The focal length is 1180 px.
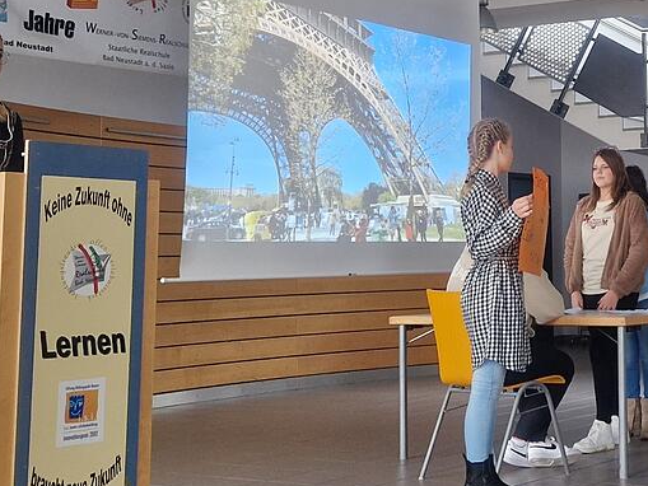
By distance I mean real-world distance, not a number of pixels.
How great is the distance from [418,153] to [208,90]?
8.54ft

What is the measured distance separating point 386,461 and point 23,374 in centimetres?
346

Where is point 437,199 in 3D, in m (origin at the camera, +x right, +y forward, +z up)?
(1.02, 10.65, 0.40)

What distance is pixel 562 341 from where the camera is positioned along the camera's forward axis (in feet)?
49.5

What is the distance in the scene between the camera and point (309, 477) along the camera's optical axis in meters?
5.46

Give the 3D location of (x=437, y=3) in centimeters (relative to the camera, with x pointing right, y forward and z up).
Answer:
(102, 1060, 215)

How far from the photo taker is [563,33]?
13.3m

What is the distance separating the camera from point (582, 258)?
6370 mm

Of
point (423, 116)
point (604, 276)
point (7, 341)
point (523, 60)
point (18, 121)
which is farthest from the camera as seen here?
point (523, 60)

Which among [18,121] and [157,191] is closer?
[157,191]

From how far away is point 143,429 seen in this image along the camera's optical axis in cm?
297

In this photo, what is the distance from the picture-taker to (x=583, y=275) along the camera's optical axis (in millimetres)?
6366

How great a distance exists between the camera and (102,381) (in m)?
2.85

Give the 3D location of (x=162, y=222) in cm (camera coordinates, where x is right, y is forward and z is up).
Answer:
(-116, 849, 15)

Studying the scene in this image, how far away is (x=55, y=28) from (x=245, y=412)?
2.84 meters

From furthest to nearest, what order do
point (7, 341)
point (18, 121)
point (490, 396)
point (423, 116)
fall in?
point (423, 116)
point (490, 396)
point (18, 121)
point (7, 341)

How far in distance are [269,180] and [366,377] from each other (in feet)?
7.24

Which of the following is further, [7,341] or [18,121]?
[18,121]

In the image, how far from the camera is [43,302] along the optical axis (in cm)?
272

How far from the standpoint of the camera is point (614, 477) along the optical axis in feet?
17.6

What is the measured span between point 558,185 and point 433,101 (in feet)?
16.1

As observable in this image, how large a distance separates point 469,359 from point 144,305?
7.98 feet

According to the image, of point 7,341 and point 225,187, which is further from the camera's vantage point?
point 225,187
